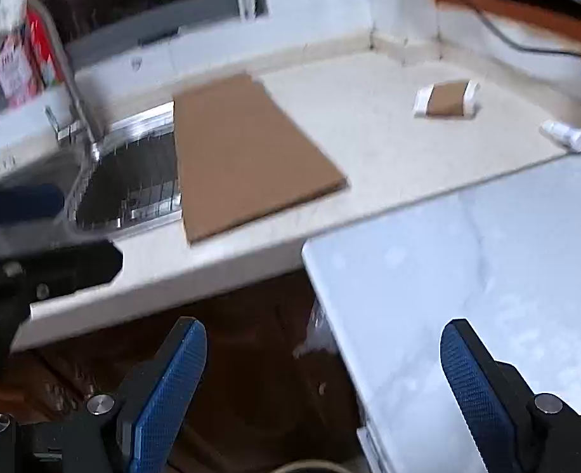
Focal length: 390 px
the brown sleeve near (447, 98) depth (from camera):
0.515 metres
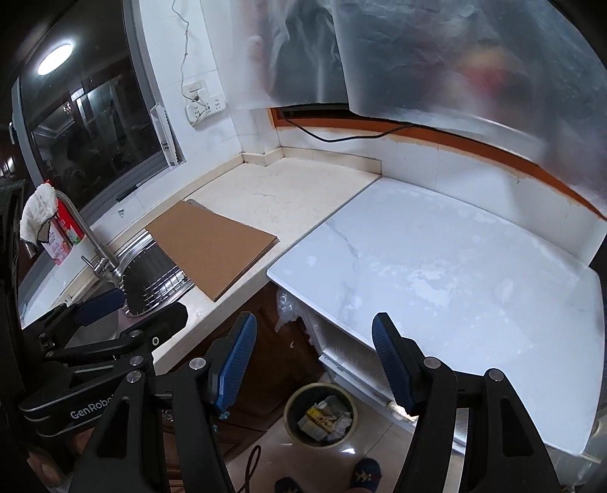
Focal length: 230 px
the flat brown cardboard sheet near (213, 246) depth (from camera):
0.600 metres
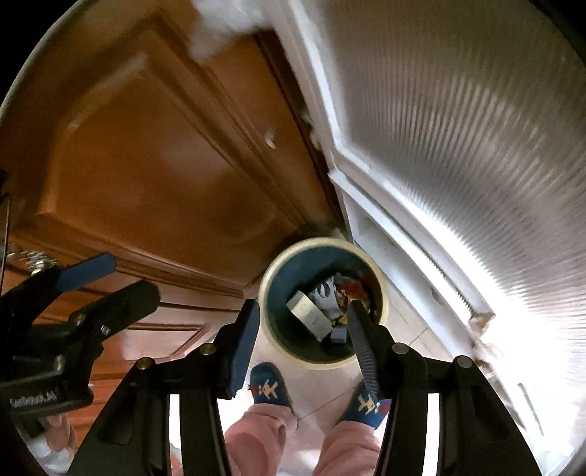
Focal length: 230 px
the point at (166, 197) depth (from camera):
0.226 metres
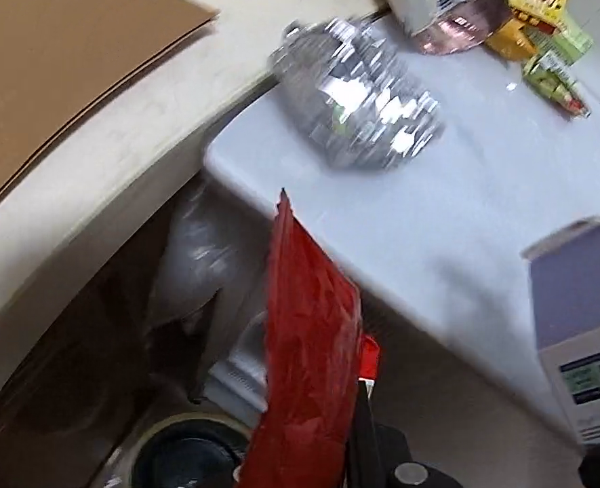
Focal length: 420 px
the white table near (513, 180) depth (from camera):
0.244 metres
